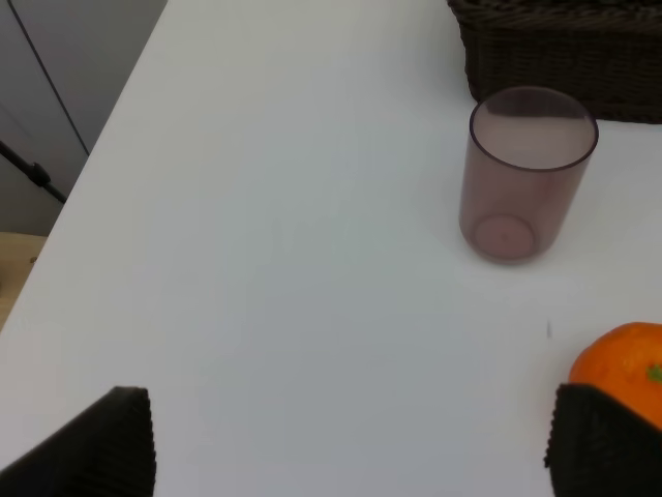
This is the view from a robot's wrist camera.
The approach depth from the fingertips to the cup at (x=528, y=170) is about 19.7 centimetres.
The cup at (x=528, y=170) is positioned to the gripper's right.
